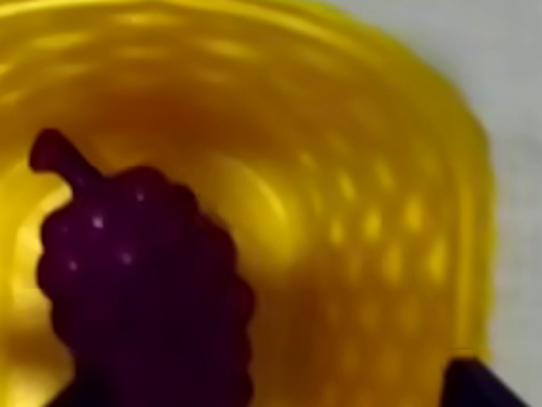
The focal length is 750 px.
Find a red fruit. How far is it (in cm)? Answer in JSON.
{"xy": [145, 287], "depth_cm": 21.4}
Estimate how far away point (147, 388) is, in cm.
21.7
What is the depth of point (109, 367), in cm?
21.7
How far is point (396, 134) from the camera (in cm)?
20.8
